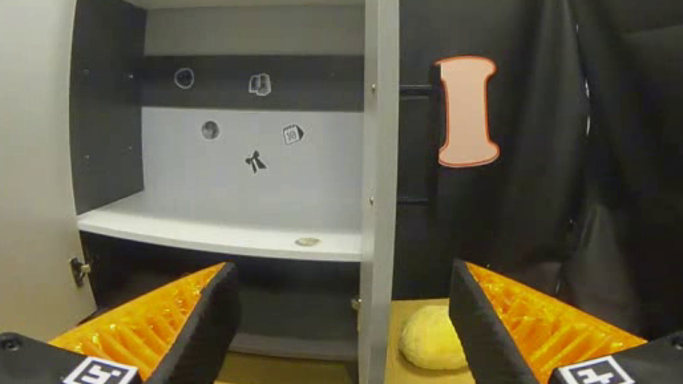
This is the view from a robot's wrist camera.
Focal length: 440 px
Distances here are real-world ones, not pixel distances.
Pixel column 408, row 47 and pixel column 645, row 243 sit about 33 inches from each other.
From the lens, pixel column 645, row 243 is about 31 inches away.
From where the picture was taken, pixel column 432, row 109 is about 42 inches away.
